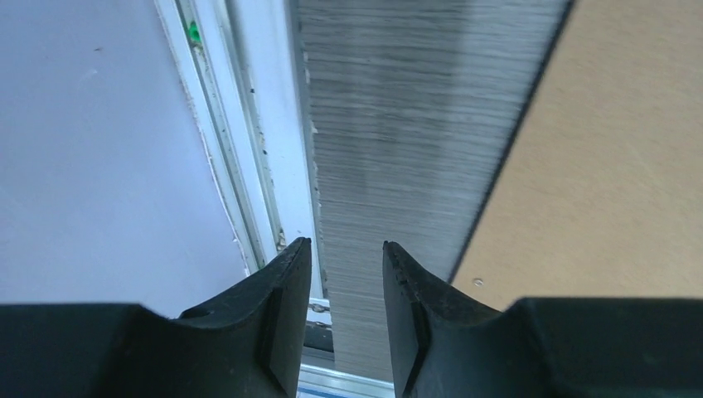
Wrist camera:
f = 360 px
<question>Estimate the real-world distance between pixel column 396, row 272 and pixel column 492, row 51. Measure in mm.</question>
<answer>77</answer>
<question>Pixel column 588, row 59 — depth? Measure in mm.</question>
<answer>108</answer>
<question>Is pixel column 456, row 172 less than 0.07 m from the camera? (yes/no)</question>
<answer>no</answer>
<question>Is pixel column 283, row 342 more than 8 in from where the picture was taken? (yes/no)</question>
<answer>no</answer>
